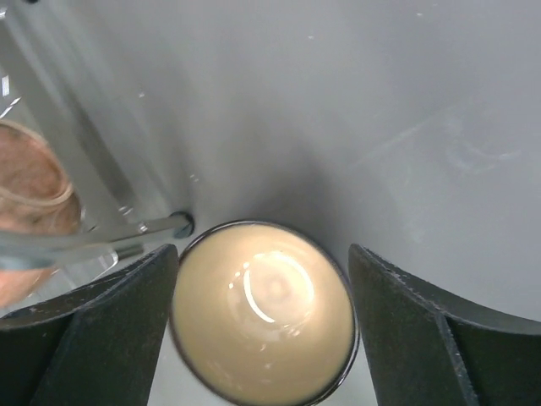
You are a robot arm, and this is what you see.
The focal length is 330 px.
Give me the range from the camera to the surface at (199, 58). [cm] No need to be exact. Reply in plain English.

From where the picture was taken, the surface at (199, 58) is about 27 cm away.

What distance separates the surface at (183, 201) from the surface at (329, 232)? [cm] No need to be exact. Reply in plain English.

As the crow flies, the surface at (183, 201) to the surface at (329, 232) is 12 cm.

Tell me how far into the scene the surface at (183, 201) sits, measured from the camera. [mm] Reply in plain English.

The surface at (183, 201) sits 280 mm from the camera.

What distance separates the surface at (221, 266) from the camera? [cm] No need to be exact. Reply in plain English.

From where the picture was taken, the surface at (221, 266) is about 24 cm away.

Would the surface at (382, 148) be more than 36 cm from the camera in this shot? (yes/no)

no

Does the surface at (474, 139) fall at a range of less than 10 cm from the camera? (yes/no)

no

